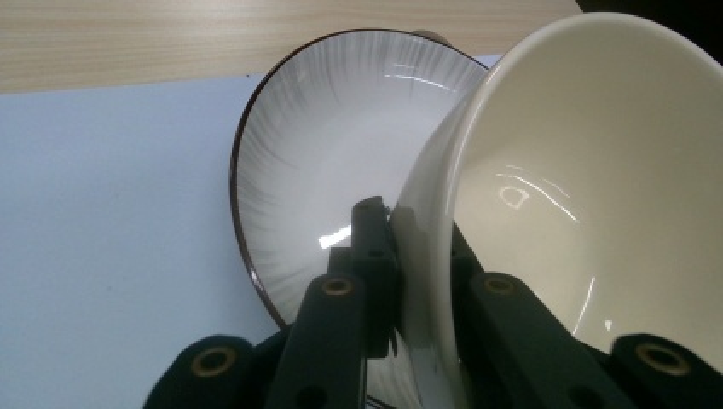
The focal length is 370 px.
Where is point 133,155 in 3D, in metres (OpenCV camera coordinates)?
(-0.091, -0.020, 0.147)

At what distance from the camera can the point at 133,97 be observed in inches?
6.13

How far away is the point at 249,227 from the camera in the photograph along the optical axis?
0.417 feet

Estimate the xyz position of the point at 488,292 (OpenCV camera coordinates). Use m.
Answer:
(0.021, 0.015, 0.062)

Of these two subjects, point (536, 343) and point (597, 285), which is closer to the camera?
point (536, 343)

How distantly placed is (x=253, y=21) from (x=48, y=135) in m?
0.133

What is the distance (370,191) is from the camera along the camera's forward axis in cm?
17.7

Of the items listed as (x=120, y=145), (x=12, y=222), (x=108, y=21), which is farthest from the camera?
(x=108, y=21)

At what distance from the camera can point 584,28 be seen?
8.4 centimetres

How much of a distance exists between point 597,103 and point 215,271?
0.458 feet

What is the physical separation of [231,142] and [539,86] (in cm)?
12.5

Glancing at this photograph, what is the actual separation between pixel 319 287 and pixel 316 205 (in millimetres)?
98

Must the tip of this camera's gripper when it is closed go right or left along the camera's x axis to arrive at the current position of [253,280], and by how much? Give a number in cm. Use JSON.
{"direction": "left", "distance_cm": 4.3}

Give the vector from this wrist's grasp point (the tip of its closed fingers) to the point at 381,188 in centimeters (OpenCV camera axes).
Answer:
(0.0, -1.5, 6.6)

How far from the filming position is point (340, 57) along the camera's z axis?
17.6 centimetres

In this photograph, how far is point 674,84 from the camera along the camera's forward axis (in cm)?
9.1

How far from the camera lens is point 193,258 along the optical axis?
5.57 inches

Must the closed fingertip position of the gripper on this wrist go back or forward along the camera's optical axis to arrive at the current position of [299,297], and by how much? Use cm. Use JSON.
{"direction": "forward", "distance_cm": 2.3}

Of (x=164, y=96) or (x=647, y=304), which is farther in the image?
(x=164, y=96)

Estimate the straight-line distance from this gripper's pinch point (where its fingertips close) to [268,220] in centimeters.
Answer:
5.4

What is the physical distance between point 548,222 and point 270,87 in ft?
0.381

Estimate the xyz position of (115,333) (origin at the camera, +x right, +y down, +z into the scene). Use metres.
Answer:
(-0.083, 0.043, 0.124)

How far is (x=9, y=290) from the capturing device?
118 mm

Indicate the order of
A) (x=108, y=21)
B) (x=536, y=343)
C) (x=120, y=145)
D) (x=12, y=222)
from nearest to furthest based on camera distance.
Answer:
(x=536, y=343) < (x=12, y=222) < (x=120, y=145) < (x=108, y=21)

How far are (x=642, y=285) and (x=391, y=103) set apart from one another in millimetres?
134

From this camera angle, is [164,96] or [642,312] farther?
[164,96]

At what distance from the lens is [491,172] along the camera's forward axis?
0.128 meters
